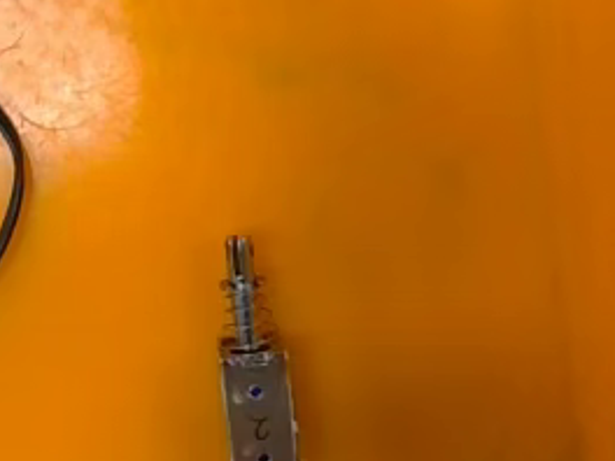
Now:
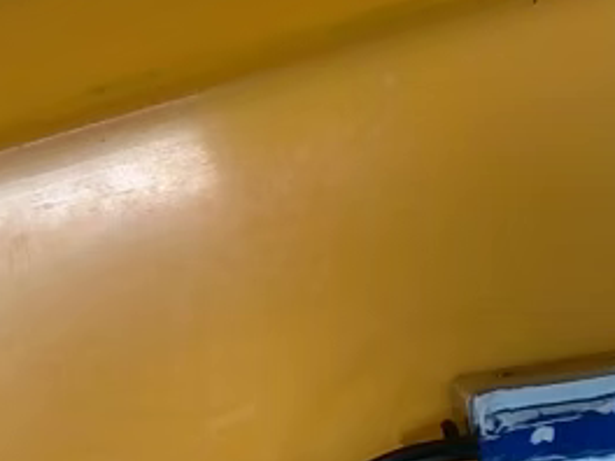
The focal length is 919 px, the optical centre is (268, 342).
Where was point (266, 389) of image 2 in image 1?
out of view
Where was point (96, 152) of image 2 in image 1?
out of view
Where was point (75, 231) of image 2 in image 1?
out of view
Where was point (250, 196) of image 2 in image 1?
out of view
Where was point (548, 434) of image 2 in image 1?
out of view
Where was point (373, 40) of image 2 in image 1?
out of view
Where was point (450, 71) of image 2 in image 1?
out of view
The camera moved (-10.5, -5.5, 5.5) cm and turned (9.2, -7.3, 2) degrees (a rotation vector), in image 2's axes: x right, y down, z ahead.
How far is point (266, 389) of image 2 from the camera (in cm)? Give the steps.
Same point in image 1: out of view, so can't triangulate
Depth ≈ 13.6 cm
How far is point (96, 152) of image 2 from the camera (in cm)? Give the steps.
Same point in image 1: out of view, so can't triangulate
Depth ≈ 13.2 cm
